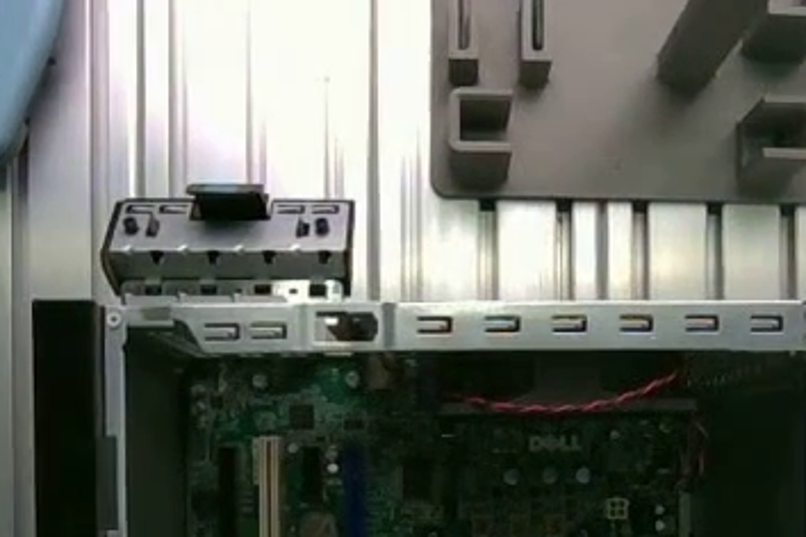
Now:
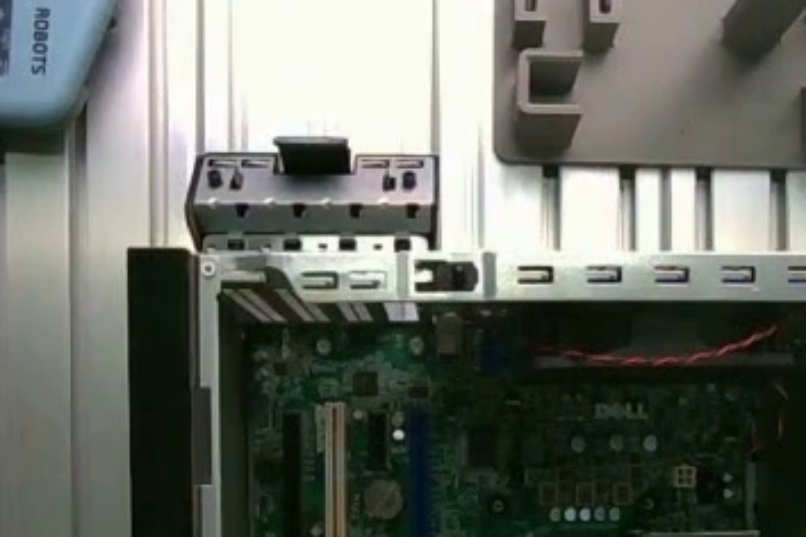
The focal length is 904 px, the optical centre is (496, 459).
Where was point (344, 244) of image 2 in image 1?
[260, 289]
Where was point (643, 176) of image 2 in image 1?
[579, 209]
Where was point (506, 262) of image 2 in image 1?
[406, 313]
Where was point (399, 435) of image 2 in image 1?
[333, 469]
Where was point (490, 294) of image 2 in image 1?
[390, 344]
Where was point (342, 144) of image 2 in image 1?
[256, 191]
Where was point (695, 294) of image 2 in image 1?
[592, 343]
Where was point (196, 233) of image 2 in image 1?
[114, 278]
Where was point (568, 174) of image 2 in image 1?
[504, 207]
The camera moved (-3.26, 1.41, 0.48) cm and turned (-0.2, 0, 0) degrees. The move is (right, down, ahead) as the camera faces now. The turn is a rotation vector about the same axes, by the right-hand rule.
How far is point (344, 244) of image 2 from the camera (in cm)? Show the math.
Match in image 1: (260, 289)
Lens distortion: small
With the camera's turn undone = (260, 289) rotated by (0.2, 0, 0) degrees = (260, 286)
Parallax in x = 260 - 344 = -84 px
Pixels from centre = 260 - 496 = -236 px
Depth = (focal length * move right - pixels from centre * move ahead) / parallax = (904 * (-3.26) - (-236) * 0.48) / (-84) = (-2947.04 - (-113.28)) / (-84) = -2833.76 / (-84) = 33.7 cm
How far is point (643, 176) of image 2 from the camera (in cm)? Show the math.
Match in image 1: (579, 209)
Lens distortion: small
With the camera's turn undone = (579, 209) rotated by (0.2, 0, 0) degrees = (579, 206)
Parallax in x = 579 - 643 = -64 px
Pixels from centre = 579 - 496 = 83 px
Depth = (focal length * move right - pixels from centre * move ahead) / parallax = (904 * (-3.26) - 83 * 0.48) / (-64) = (-2947.04 - 39.84) / (-64) = -2986.88 / (-64) = 46.7 cm
